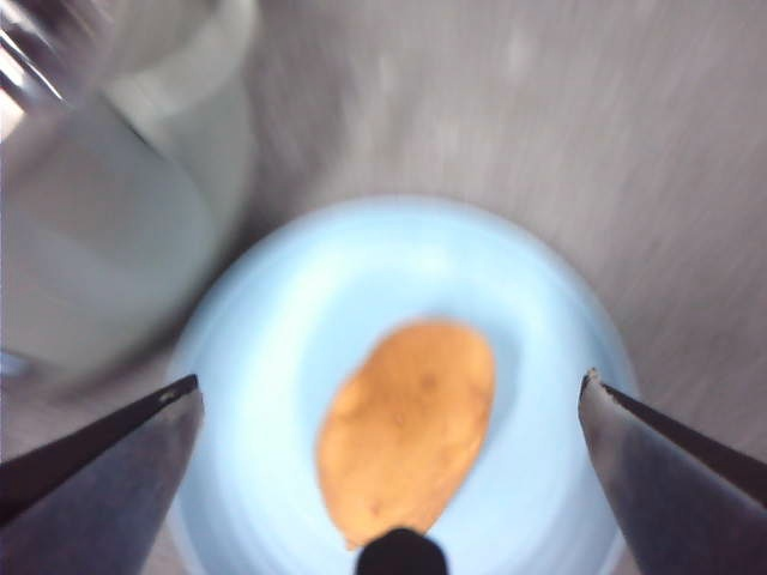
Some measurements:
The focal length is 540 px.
To be placed on the plate at (300,312), does the orange-brown potato have to go down or up in the frame?
Answer:
up
Given a 1 inch finger opening, is the orange-brown potato too wide? (Y/N)
Answer:
Y
